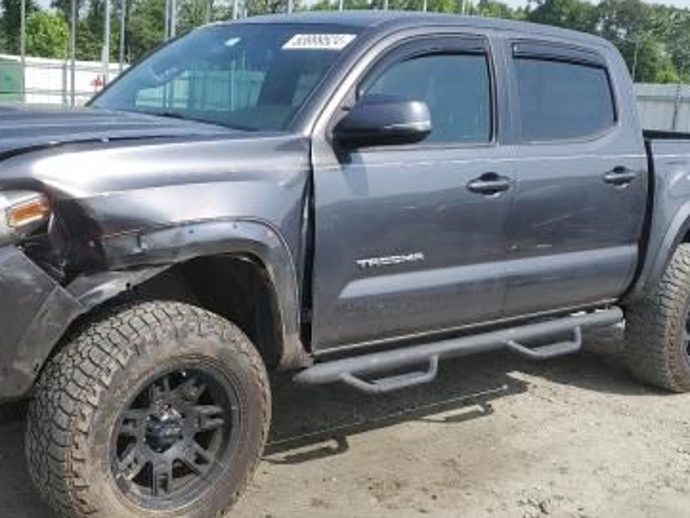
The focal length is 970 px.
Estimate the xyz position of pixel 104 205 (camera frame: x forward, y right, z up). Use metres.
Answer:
(3.11, -0.78, 0.17)

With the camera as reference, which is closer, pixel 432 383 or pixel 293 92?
pixel 293 92

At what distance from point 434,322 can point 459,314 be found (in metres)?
0.16

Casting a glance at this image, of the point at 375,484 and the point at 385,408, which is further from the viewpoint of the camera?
the point at 385,408

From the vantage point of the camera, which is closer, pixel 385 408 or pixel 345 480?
pixel 345 480

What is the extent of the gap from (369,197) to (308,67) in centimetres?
62

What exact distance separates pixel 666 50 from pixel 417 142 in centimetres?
8248

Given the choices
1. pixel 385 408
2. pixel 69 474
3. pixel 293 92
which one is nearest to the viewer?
pixel 69 474

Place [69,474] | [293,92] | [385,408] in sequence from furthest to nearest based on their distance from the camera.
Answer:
[385,408], [293,92], [69,474]

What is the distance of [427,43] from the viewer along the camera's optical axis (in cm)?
431

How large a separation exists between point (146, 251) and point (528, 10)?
78.9 metres

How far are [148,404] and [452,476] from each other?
1.57 metres

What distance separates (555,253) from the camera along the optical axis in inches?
187

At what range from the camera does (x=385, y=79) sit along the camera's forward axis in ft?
13.5

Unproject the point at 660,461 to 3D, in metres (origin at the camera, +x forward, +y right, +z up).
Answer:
(4.69, 1.52, -0.98)

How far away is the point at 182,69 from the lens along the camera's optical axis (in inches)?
178

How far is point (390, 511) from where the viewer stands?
12.8 ft

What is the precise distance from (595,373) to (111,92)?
3377 millimetres

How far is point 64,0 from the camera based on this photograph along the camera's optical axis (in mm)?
51227

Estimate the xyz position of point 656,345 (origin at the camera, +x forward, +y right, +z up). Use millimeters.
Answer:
(5528, 1757, -489)

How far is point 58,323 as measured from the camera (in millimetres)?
3077

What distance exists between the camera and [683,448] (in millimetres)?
4894

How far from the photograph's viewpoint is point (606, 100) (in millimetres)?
5223
